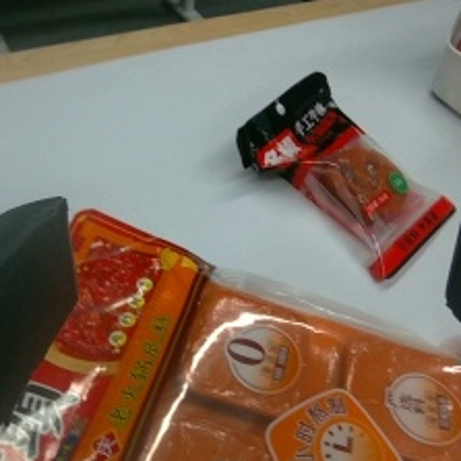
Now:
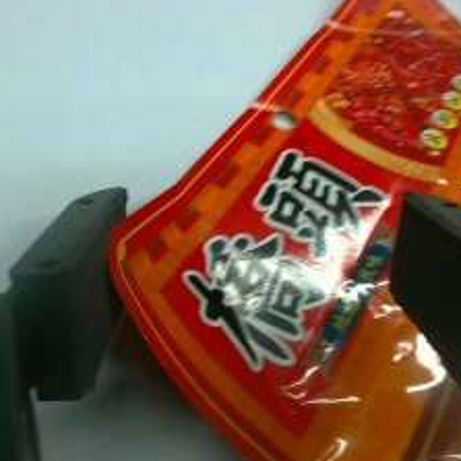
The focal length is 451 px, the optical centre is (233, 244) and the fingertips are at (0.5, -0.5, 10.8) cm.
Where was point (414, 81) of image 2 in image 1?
[108, 295]
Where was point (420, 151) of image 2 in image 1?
[107, 352]
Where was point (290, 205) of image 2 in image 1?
[12, 423]
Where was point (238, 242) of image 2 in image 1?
out of view
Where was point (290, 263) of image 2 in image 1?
out of view
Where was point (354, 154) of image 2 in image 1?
[60, 368]
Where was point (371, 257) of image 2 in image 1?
[65, 446]
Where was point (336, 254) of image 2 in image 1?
[42, 451]
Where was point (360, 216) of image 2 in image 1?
[60, 416]
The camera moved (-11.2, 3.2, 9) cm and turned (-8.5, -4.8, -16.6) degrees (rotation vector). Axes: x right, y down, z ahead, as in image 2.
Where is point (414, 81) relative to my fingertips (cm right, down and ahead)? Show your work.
Same point in image 1: (108, 295)
Lens distortion: small
Without the rotation = (108, 295) rotated by (8.5, 4.8, 16.6) degrees = (148, 197)
Disparity in x = 148 - 414 = -266 px
Pixels from centre = 148 - 233 = -85 px
Depth = (focal length * move right - pixels from centre * move ahead) / disparity = (451 * (-11.2) - (-85) * 9) / (-266) = (-5051.2 - (-765)) / (-266) = -4286.2 / (-266) = 16.1 cm
Right of the camera = (x - centre x) * depth / focal length = (414 - 233) * 16.1 / 451 = 6.5 cm
Down from the camera = (y - centre y) * depth / focal length = (81 - 244) * 16.1 / 451 = -5.8 cm
Offset = (right, down, depth) - fingertips = (6.5, -5.8, 16.1) - (0.5, -0.5, 10.8) = (6.0, -5.3, 5.3) cm
Would the fingertips close on that exact spot? no
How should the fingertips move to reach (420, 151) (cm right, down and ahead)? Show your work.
Same point in image 1: (107, 352)
Lens distortion: small
Without the rotation = (107, 352) rotated by (8.5, 4.8, 16.6) degrees = (133, 249)
Disparity in x = 133 - 420 = -287 px
Pixels from centre = 133 - 233 = -100 px
Depth = (focal length * move right - pixels from centre * move ahead) / disparity = (451 * (-11.2) - (-100) * 9) / (-287) = (-5051.2 - (-900)) / (-287) = -4151.2 / (-287) = 14.5 cm
Right of the camera = (x - centre x) * depth / focal length = (420 - 233) * 14.5 / 451 = 6.0 cm
Down from the camera = (y - centre y) * depth / focal length = (151 - 244) * 14.5 / 451 = -3.0 cm
Offset = (right, down, depth) - fingertips = (6.0, -3.0, 14.5) - (0.5, -0.5, 10.8) = (5.5, -2.5, 3.7) cm
Would the fingertips close on that exact spot? no
